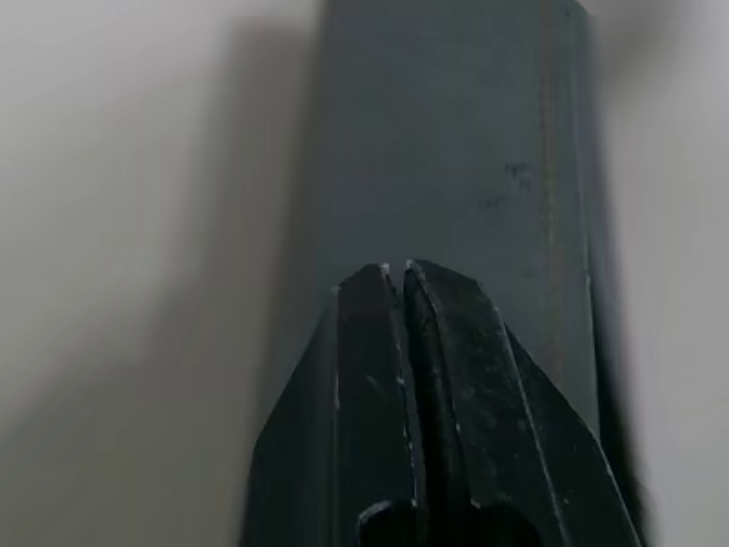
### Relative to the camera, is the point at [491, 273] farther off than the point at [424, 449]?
yes

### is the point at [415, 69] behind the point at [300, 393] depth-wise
yes

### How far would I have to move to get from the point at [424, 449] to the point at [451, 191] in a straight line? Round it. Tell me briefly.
Somewhere around 2 in.

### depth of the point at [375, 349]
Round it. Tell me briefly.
Estimated at 3 in.

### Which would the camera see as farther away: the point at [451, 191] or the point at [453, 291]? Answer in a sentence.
The point at [451, 191] sits farther back.

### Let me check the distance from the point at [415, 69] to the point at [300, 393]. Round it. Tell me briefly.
Around 3 in, point to point.

